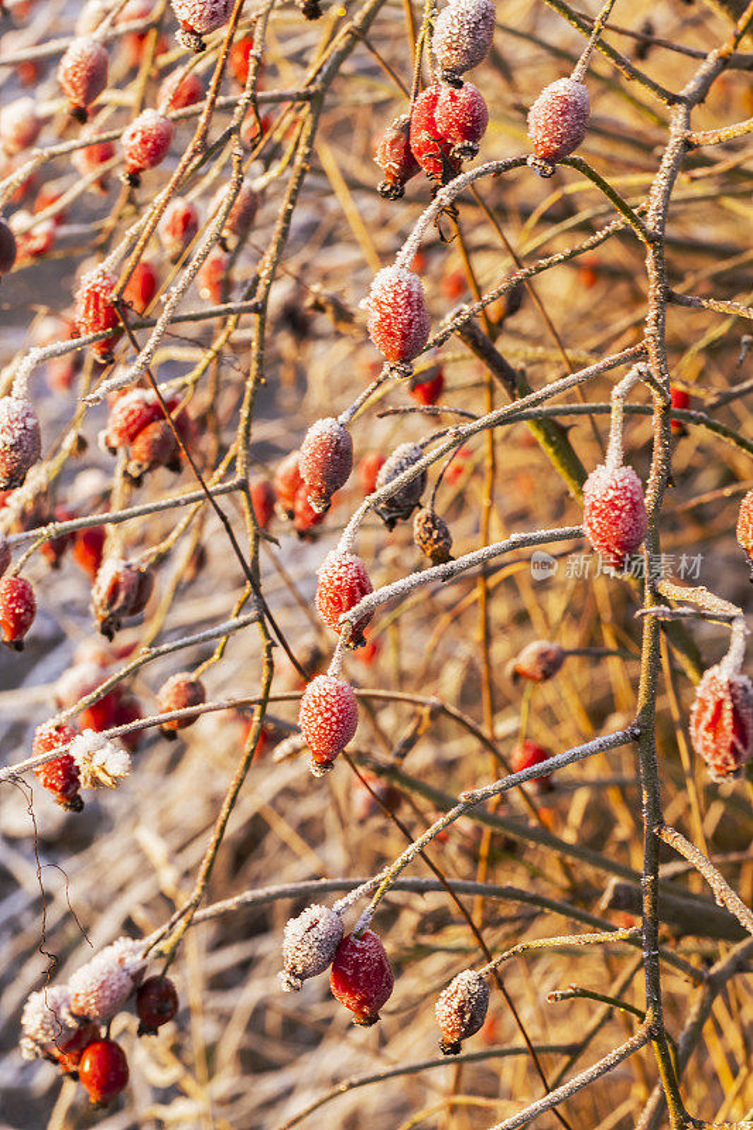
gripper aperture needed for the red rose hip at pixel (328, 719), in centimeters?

about 1.2 centimeters

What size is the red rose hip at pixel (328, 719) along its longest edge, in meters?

about 0.019 meters

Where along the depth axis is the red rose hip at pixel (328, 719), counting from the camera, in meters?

about 0.330 meters

